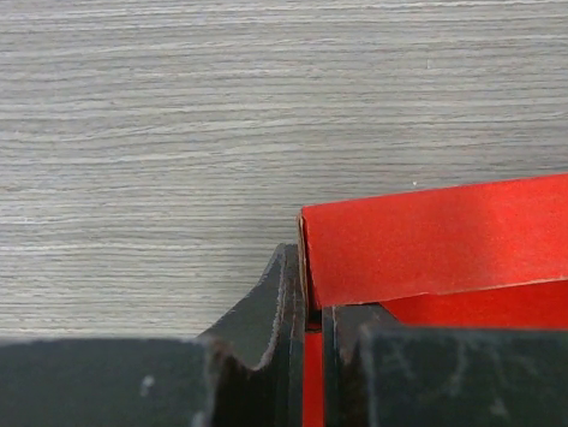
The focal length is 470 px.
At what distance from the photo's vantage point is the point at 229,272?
187mm

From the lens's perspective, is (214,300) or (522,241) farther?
(214,300)

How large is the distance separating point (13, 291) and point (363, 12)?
0.604ft

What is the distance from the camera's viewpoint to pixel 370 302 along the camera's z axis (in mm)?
97

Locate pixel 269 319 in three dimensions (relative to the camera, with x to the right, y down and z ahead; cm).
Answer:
(-0.3, 2.0, 9.1)

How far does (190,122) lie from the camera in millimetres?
200

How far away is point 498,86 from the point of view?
0.612ft

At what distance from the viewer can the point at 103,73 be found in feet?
0.687

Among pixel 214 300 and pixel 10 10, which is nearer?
pixel 214 300

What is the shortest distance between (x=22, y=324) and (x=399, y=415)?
19.8cm

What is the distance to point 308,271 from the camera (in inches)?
4.04

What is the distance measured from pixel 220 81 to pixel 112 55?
0.165 ft

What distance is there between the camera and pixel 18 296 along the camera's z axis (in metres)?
0.196

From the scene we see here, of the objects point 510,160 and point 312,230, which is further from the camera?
point 510,160

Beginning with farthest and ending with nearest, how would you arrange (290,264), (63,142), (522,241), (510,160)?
(63,142) > (510,160) > (290,264) > (522,241)

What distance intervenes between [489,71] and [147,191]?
15.0 centimetres

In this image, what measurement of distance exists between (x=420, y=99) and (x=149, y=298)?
135 millimetres

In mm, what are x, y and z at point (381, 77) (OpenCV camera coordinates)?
(41, -57, 193)

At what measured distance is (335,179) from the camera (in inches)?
7.40

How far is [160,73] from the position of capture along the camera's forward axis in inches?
8.11

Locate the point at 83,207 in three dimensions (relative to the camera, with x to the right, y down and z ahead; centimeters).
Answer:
(-8.2, -0.3, 19.9)

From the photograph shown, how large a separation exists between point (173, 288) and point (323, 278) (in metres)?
0.105

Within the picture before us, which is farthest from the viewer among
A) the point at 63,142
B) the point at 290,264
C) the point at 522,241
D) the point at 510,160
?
the point at 63,142
